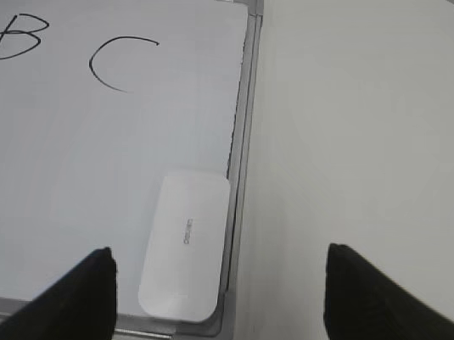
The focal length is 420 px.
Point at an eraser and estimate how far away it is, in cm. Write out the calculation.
Location: (186, 247)
Endpoints: (148, 240), (222, 250)
Span in pixels = sqrt((222 - 148)**2 + (250 - 240)**2) = 75 px
Physical span ~ 6.4 cm
Distance from the camera = focal length * physical span / span in pixels = 420 * 6.4 / 75 = 35.8 cm
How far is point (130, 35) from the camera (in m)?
0.513
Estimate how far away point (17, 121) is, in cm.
43.5
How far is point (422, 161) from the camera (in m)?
0.441
